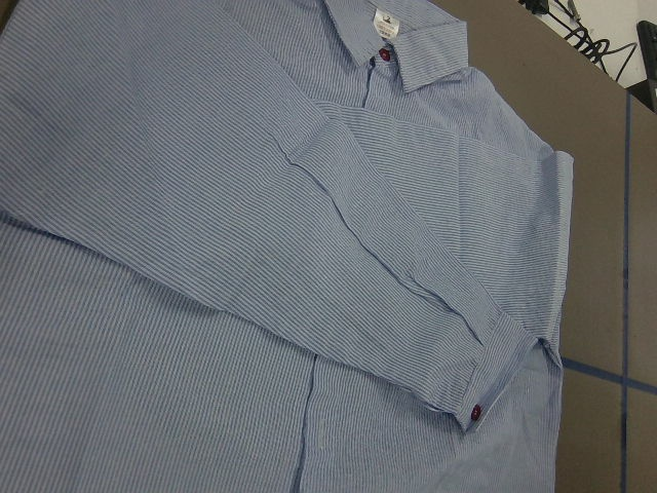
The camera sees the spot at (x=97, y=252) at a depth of 28.3 centimetres.
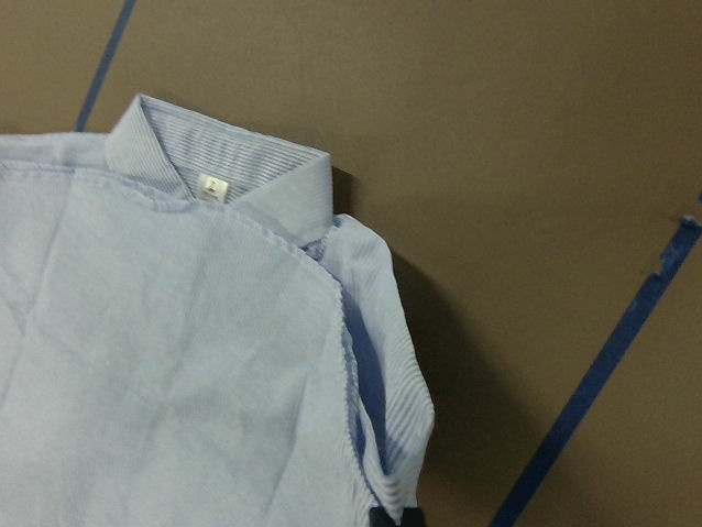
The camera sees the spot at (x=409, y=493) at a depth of 17.6 centimetres.
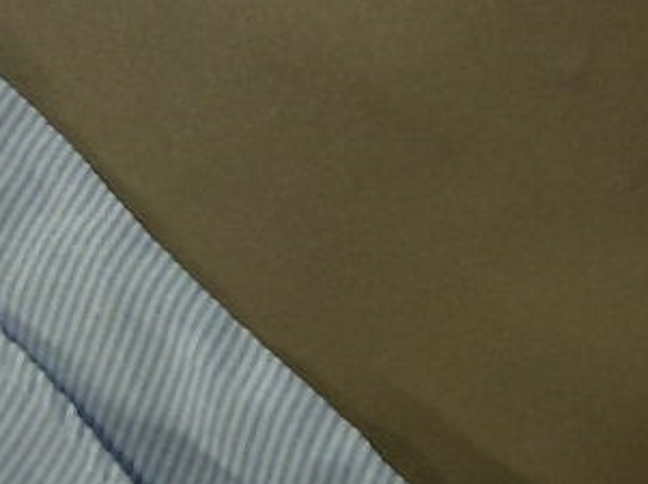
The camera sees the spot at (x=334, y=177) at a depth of 18.6 centimetres.
